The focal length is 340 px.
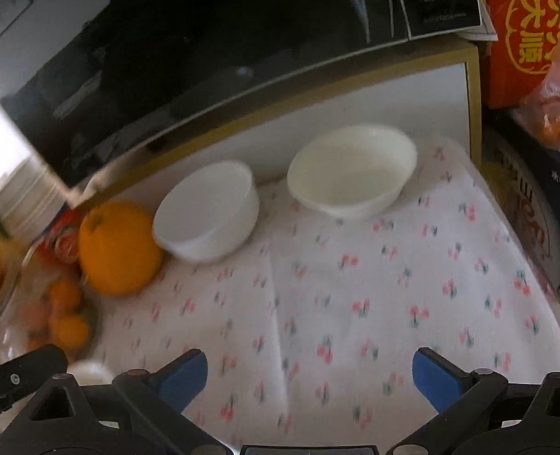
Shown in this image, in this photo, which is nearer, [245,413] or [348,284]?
[245,413]

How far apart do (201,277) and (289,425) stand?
176mm

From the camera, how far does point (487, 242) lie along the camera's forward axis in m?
0.236

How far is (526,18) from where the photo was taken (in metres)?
0.337

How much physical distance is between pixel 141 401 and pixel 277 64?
0.276m

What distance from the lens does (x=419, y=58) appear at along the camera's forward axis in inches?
12.36

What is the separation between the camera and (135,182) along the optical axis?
393 millimetres

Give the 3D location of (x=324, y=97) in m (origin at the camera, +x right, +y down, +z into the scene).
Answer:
(0.044, -0.138, 0.344)

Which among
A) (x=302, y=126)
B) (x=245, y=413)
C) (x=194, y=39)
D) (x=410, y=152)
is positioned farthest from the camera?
(x=302, y=126)

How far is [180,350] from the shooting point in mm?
287

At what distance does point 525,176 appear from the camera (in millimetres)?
464

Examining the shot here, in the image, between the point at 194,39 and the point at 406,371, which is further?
the point at 194,39

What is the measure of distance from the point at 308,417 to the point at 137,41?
1.062 ft

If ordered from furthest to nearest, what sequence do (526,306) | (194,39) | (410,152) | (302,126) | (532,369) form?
1. (302,126)
2. (410,152)
3. (194,39)
4. (526,306)
5. (532,369)

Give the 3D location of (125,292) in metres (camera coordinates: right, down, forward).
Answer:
(-0.168, 0.066, 0.341)

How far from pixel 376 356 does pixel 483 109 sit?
0.529 m

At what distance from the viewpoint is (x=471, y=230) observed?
250 mm

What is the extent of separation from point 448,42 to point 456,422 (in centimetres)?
39.3

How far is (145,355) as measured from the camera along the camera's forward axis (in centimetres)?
29.9

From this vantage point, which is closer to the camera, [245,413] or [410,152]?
[245,413]

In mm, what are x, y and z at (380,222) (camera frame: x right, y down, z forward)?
(88, -6, 298)

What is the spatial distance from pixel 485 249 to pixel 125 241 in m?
0.326

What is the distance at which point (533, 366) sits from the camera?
6.45 inches
